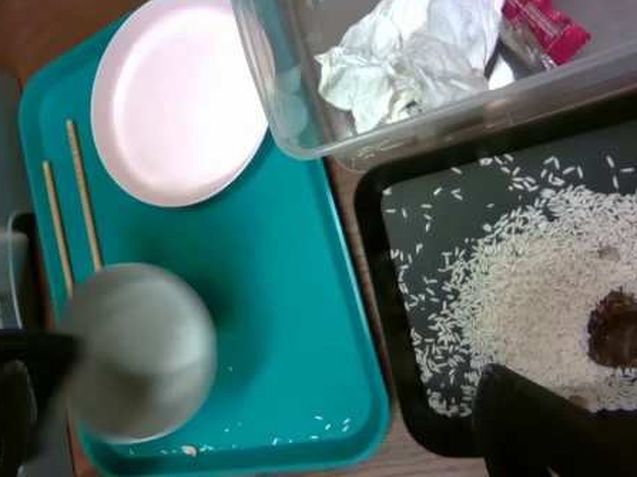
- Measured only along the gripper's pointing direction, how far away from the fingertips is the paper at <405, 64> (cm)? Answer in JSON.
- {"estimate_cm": 23.4}
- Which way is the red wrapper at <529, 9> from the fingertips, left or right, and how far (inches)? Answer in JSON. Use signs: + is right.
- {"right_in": 6.2}
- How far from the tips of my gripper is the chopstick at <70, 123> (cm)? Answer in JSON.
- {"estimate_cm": 43.7}
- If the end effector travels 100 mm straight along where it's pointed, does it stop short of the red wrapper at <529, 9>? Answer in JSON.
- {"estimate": true}
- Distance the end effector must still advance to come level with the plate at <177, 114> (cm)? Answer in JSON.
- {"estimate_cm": 33.8}
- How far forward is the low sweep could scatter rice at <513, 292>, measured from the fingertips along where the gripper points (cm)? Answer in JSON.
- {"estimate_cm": 17.5}
